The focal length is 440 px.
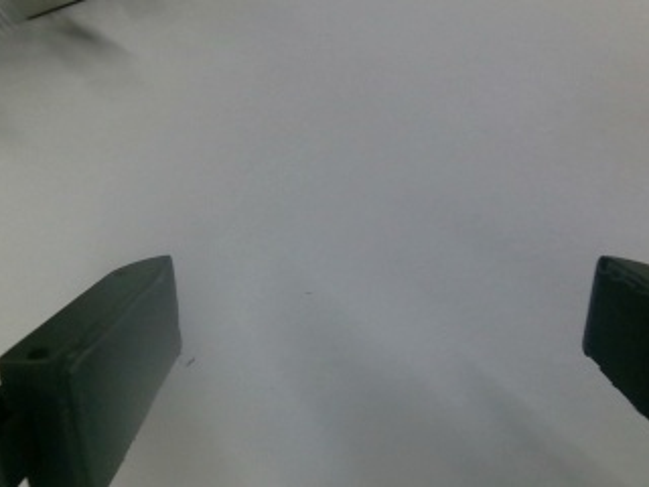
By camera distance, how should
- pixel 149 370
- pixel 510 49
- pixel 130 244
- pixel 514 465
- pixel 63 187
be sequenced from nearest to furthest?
1. pixel 149 370
2. pixel 514 465
3. pixel 130 244
4. pixel 63 187
5. pixel 510 49

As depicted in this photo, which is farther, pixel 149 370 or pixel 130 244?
pixel 130 244

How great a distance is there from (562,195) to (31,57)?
12.80 inches

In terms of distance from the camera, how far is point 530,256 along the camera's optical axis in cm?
15.4

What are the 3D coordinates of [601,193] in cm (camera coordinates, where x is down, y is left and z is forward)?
(-1.9, -10.8, 16.7)

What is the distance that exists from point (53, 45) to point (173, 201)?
0.193m

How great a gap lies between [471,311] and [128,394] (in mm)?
109

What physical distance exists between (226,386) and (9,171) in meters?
0.168

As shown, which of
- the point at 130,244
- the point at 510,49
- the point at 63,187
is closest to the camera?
the point at 130,244

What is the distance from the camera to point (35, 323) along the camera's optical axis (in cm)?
16.3

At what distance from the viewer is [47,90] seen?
264 mm

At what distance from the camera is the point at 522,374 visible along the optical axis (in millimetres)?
130

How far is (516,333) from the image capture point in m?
0.138

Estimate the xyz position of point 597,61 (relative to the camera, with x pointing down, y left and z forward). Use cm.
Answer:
(-9.4, -14.1, 22.0)

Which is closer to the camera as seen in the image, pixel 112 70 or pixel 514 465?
pixel 514 465

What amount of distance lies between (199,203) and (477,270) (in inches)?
4.59

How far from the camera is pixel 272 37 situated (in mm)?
273

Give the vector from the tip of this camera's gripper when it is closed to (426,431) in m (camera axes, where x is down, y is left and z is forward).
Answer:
(0.047, -0.016, 0.012)

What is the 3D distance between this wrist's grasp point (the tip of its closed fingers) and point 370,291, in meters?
0.043

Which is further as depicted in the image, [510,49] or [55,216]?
[510,49]

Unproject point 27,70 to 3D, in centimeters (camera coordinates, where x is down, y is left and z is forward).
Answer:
(-10.9, 18.6, 28.1)

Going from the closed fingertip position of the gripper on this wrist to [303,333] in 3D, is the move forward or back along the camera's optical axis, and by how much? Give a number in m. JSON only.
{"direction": "forward", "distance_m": 0.035}

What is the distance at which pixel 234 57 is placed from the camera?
263 mm

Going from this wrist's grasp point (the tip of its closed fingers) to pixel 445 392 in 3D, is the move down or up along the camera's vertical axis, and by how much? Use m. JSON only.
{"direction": "down", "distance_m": 0.038}

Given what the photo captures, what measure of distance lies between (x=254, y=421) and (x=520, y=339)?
8.5 centimetres

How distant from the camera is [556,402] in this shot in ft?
0.405

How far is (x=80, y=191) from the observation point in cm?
20.5
